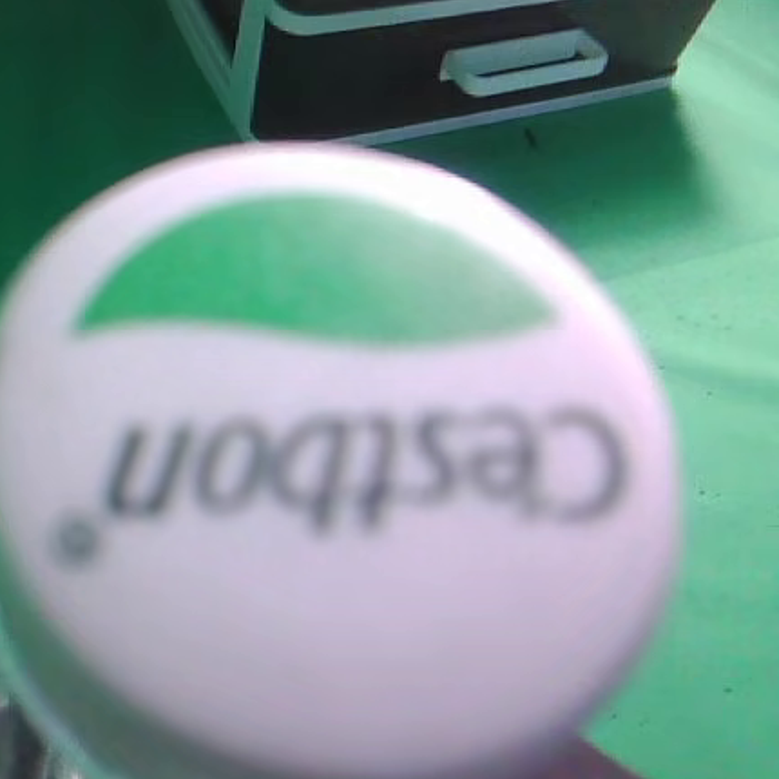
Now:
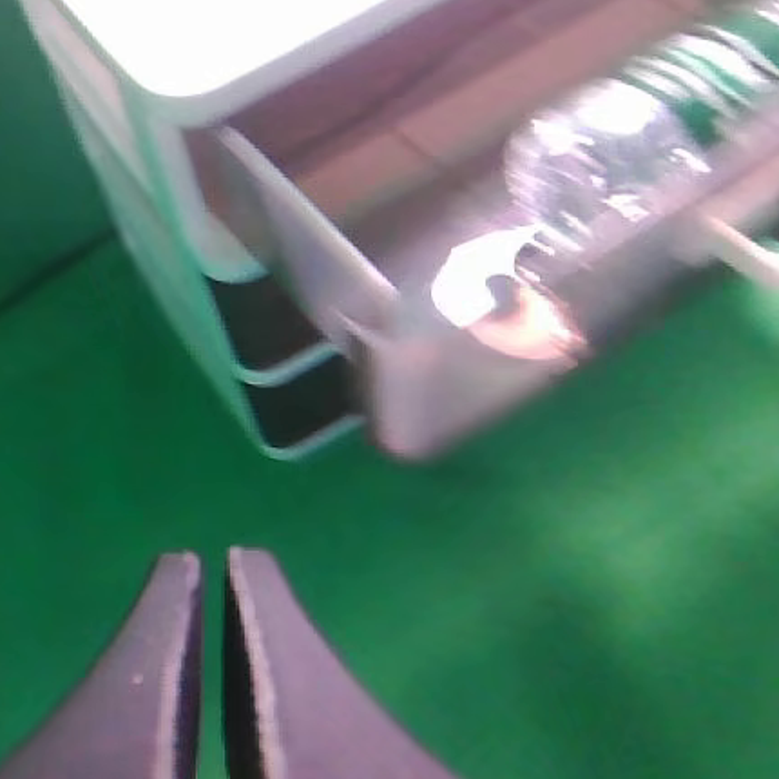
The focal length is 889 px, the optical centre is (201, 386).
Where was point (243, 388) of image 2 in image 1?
[271, 40]
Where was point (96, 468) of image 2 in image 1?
[84, 117]
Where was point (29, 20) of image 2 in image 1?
out of view
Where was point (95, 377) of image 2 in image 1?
[100, 49]
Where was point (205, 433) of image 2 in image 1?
[198, 120]
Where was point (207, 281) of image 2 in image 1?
out of view
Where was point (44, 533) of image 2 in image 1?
[19, 151]
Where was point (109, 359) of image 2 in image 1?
[118, 40]
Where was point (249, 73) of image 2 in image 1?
out of view
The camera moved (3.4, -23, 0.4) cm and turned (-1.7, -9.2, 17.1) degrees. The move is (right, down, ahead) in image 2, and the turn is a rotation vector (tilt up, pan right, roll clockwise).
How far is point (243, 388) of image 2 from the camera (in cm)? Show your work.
Same point in image 1: (271, 40)
Lens distortion: small
Without the rotation = (271, 40) rotated by (1.7, 9.2, -17.1) degrees = (304, -23)
Disparity in y = -23 - 388 = -411 px
Pixels from centre = -23 - 386 = -409 px
Depth = (focal length * move down - pixels from centre * move ahead) / disparity = (889 * (-23) - (-409) * 0.4) / (-411) = (-20447 - (-163.6)) / (-411) = -20283.4 / (-411) = 49.4 cm
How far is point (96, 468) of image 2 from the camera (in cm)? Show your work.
Same point in image 1: (84, 117)
Lens distortion: small
Without the rotation = (84, 117) rotated by (1.7, 9.2, -17.1) degrees = (148, 118)
Disparity in y = 118 - 468 = -350 px
Pixels from centre = 118 - 386 = -268 px
Depth = (focal length * move down - pixels from centre * move ahead) / disparity = (889 * (-23) - (-268) * 0.4) / (-350) = (-20447 - (-107.2)) / (-350) = -20339.8 / (-350) = 58.1 cm
